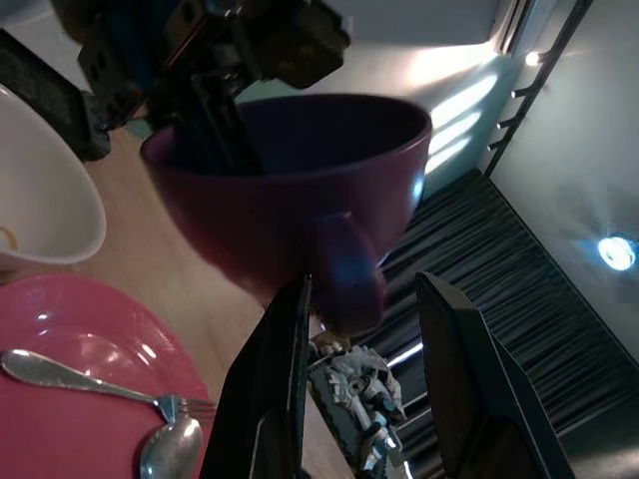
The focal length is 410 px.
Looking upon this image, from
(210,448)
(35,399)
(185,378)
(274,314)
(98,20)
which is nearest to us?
(210,448)

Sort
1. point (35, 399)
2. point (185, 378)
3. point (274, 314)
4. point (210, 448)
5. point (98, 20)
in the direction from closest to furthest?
point (210, 448)
point (274, 314)
point (98, 20)
point (35, 399)
point (185, 378)

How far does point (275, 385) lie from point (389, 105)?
0.112 metres

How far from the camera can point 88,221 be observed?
0.287m

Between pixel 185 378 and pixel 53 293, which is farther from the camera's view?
pixel 185 378

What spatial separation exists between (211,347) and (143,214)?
18.9 centimetres

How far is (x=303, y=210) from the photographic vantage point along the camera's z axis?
3.89 inches

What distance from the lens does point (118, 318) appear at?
30.1 cm

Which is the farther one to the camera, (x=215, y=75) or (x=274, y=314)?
(x=215, y=75)

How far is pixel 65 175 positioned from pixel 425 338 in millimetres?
297

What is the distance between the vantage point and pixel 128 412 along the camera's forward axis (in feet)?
0.918

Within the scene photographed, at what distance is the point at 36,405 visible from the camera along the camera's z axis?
0.726 feet

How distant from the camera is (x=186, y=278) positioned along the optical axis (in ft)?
1.684

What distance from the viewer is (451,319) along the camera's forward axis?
0.079m

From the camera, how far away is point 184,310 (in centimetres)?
45.9

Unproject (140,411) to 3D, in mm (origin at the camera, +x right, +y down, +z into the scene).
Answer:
(-126, 125, 289)

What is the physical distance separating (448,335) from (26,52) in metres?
0.465

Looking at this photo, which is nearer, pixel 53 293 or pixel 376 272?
pixel 376 272

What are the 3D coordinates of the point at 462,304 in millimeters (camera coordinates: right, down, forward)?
(30, 14, 83)

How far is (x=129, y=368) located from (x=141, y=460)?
6.6 centimetres

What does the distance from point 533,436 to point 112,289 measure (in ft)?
0.978

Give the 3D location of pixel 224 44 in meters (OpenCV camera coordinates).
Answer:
(-0.029, -0.060, 0.127)

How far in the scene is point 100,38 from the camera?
12.6 centimetres
